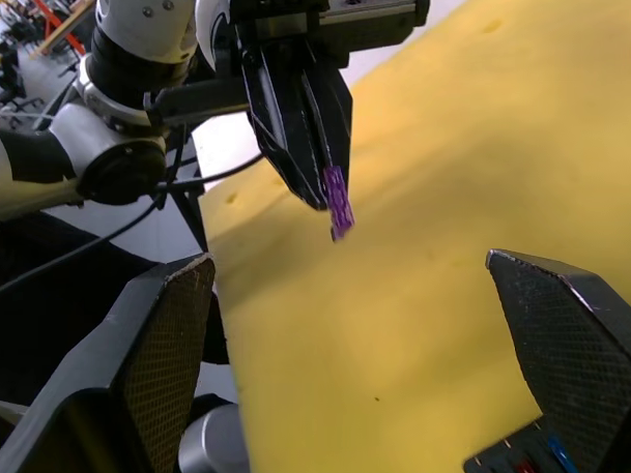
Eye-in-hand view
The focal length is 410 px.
* **pixel (254, 105) depth from viewpoint:** 14.5 centimeters.
* **pixel (266, 129) depth:** 13.6 centimeters.
* **farther of pixel (420, 22) and pixel (183, 316):** Pixel (420, 22).
* **nearest pick (pixel (609, 295), pixel (107, 116)):** Pixel (609, 295).
* **depth of pixel (111, 346):** 6.1 centimeters.
